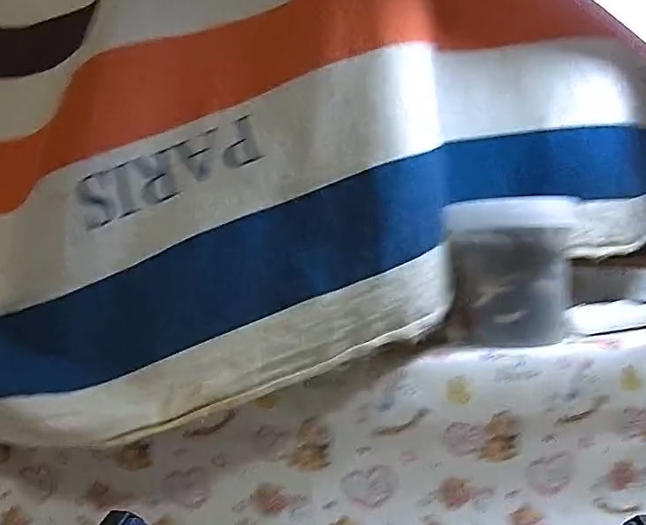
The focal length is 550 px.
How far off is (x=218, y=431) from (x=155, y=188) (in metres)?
0.171

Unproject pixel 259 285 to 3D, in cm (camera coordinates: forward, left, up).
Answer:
(33.5, 3.9, -1.4)

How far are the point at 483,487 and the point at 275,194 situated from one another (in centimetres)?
24.7

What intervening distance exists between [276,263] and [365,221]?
0.060 meters

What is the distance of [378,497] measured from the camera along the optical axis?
0.354m

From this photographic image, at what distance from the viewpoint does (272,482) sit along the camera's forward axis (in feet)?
1.179

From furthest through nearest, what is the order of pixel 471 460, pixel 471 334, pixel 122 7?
pixel 471 334
pixel 471 460
pixel 122 7

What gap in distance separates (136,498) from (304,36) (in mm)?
348

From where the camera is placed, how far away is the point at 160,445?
1.205 feet

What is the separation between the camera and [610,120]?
0.401m

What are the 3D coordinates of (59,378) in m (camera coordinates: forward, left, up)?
(0.316, 0.171, -0.067)

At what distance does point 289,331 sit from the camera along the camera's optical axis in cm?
32.9

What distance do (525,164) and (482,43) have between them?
113 millimetres

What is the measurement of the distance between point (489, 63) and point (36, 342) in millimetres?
407

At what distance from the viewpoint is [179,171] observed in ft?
1.138

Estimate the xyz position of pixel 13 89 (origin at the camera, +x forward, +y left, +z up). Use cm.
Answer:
(38.3, 25.4, 15.2)

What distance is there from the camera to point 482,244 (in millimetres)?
378

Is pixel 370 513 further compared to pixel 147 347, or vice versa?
pixel 370 513

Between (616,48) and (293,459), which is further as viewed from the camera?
(616,48)

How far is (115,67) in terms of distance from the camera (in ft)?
1.043

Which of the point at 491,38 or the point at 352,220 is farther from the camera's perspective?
the point at 491,38

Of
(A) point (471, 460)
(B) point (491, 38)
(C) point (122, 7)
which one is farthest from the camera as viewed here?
(B) point (491, 38)

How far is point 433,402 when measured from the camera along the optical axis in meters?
0.353
